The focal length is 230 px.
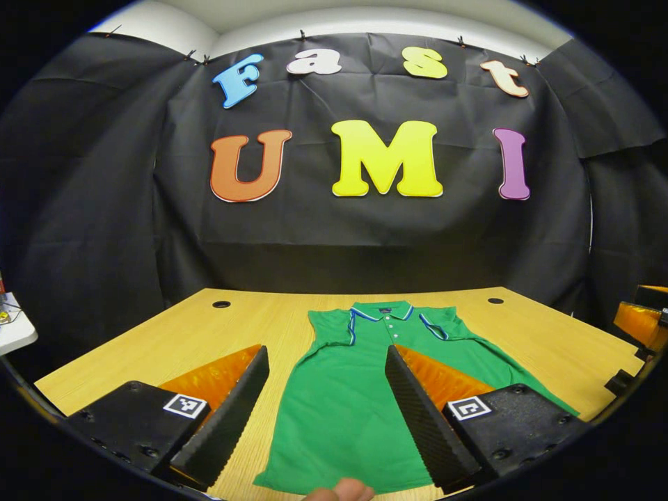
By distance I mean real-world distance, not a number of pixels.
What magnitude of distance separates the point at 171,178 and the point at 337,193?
0.606 meters

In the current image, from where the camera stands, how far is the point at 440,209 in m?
0.622

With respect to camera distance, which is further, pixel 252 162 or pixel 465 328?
pixel 252 162

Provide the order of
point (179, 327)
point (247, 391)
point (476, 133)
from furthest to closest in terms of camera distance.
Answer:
point (476, 133), point (179, 327), point (247, 391)

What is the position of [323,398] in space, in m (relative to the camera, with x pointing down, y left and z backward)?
(0.227, 0.013, -0.241)

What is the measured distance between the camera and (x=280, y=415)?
202mm

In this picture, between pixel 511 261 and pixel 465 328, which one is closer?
pixel 465 328

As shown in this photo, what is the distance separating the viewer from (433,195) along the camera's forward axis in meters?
0.620

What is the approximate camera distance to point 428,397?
0.072m

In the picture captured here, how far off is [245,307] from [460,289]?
68.8 cm

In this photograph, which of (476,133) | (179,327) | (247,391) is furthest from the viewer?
(476,133)

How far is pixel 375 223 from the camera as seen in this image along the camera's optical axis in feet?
2.120

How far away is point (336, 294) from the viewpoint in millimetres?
679

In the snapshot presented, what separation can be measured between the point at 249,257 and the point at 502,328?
0.738 m

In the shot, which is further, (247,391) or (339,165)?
(339,165)

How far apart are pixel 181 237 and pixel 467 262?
99.3 centimetres

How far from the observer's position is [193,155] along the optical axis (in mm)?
615

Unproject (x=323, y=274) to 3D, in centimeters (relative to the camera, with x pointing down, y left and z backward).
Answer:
(8.3, 3.3, -67.6)

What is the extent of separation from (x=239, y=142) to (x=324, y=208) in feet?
1.314

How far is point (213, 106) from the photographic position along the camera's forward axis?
1.960 feet

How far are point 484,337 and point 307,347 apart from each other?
369 mm

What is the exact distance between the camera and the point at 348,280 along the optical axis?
0.679 metres

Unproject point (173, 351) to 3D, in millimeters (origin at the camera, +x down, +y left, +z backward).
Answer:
(212, 295, -293)
